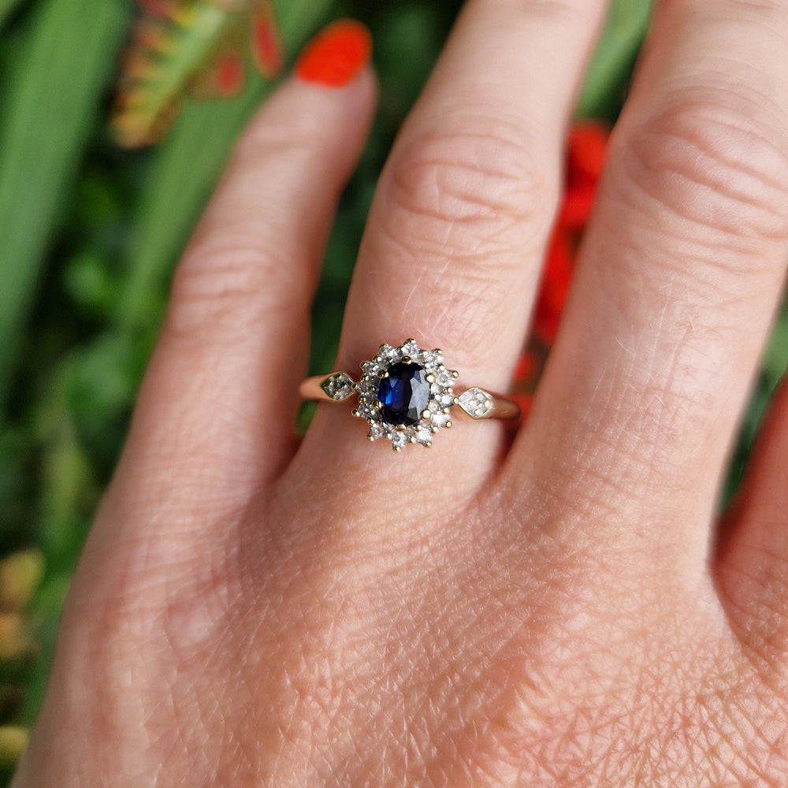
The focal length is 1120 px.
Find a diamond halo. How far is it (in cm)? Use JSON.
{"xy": [433, 404], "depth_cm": 10.3}
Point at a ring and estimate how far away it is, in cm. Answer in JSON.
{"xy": [407, 395], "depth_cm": 10.1}
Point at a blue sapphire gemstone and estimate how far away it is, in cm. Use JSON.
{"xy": [403, 393], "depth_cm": 10.1}
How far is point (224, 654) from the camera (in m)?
0.106
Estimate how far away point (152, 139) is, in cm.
14.5
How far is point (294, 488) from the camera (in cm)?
11.0
